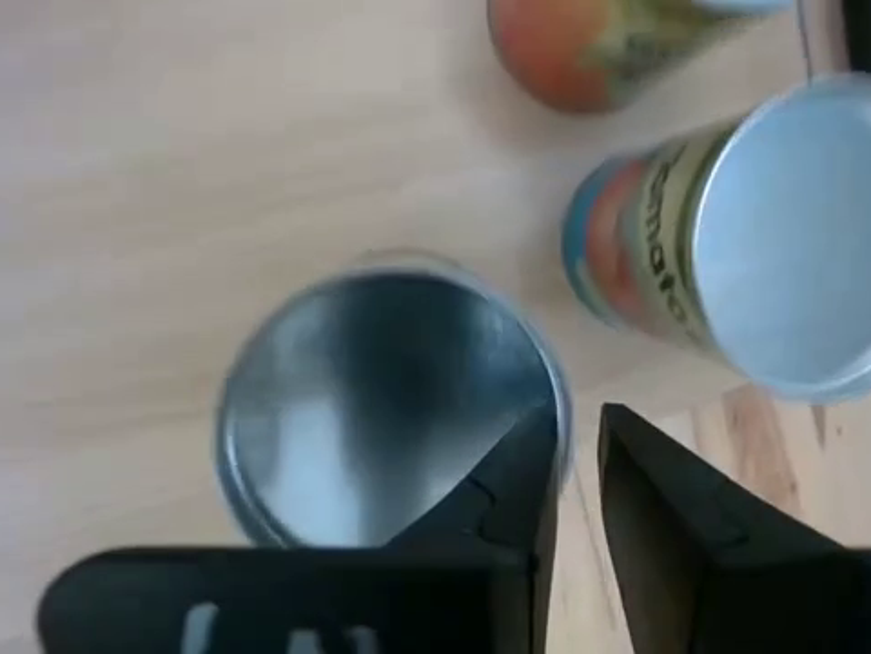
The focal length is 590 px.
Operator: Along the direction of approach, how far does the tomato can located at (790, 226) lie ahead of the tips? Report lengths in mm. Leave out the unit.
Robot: 24
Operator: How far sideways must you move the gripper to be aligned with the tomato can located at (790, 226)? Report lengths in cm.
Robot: right 4.4
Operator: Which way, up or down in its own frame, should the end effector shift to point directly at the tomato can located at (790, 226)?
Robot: up
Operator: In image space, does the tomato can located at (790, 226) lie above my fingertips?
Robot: yes
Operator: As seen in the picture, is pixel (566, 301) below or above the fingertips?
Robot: above
